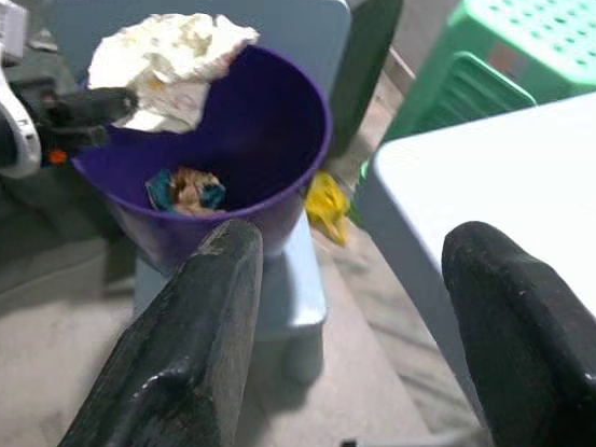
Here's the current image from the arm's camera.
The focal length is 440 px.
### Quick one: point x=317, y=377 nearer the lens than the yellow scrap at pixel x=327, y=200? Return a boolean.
true

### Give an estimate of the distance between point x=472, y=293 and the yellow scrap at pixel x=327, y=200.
~1010 millimeters

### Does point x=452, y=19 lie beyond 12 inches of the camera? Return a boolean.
true

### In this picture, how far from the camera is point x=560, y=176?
~253 millimeters

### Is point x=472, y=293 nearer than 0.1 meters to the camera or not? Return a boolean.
true

